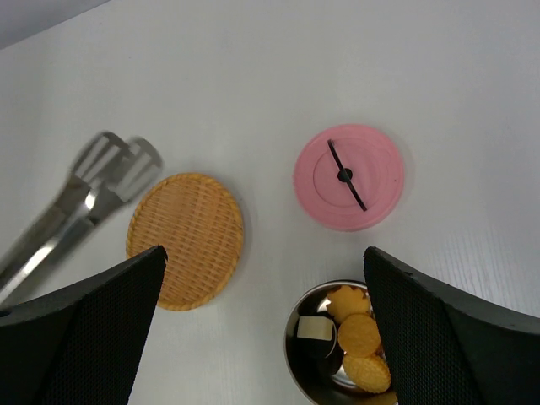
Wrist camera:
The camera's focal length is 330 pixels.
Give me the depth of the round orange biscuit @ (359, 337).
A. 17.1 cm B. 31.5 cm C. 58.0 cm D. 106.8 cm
B
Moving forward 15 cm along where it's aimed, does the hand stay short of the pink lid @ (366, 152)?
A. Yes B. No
A
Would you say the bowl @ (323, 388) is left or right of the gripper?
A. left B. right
B
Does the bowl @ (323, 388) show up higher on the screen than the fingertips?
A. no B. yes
A
